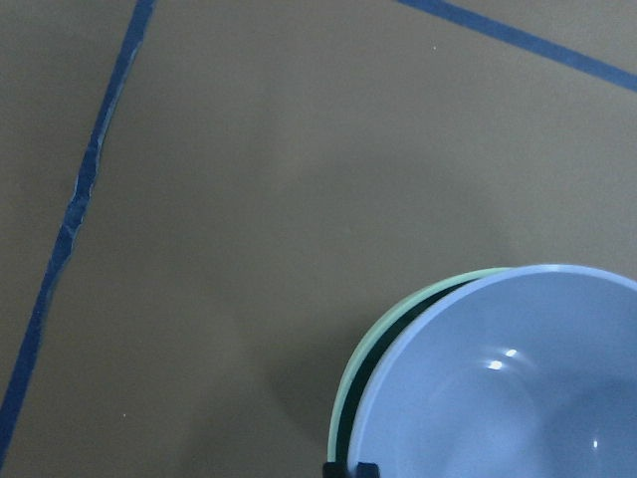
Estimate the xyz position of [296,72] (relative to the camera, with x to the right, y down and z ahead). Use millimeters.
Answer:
(-12, -91, 248)

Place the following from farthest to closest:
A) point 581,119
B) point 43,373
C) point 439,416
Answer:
point 581,119
point 43,373
point 439,416

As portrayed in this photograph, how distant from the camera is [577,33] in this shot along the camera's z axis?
0.26m

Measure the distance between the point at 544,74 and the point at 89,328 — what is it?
0.28m

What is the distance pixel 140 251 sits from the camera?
0.24 meters

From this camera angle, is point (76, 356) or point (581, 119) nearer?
point (76, 356)

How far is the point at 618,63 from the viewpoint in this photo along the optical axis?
266 mm

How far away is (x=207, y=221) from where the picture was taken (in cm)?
24.3

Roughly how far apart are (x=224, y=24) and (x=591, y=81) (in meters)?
0.21

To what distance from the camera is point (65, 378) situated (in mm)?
236

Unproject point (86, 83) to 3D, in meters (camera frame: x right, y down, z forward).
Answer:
(-0.120, -0.082, 0.238)

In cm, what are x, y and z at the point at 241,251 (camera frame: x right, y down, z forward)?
(-4.1, 0.5, 24.5)

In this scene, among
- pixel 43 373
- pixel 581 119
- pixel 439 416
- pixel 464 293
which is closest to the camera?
pixel 464 293

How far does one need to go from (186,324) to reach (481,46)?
0.22 meters

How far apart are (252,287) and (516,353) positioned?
13.2 centimetres

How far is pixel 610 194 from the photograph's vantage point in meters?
0.27

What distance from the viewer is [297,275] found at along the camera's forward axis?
0.25 metres

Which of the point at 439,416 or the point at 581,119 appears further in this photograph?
the point at 581,119

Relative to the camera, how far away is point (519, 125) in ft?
0.85

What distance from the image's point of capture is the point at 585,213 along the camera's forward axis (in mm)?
263

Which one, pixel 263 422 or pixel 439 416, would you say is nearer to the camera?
pixel 439 416

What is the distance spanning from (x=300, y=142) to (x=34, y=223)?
0.14 meters

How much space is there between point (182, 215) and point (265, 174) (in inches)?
1.90
